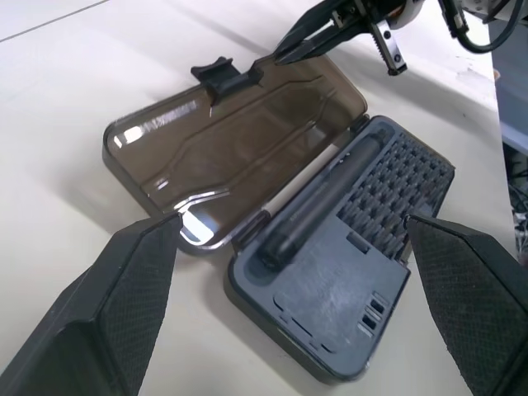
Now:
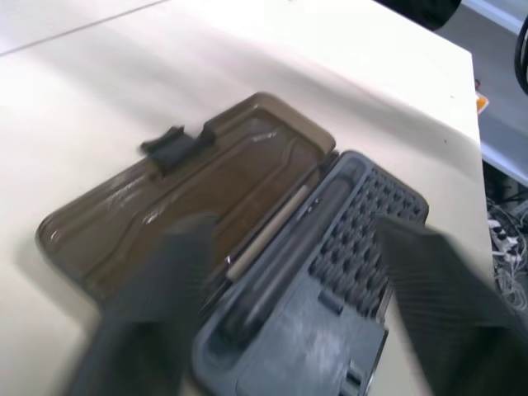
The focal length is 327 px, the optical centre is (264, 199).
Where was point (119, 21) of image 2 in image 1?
out of view
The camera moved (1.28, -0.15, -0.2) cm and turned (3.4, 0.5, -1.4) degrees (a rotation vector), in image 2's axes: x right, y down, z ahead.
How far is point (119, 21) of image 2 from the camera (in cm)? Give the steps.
In image 1: out of view, so can't triangulate
Depth by eye ~ 31.2 cm
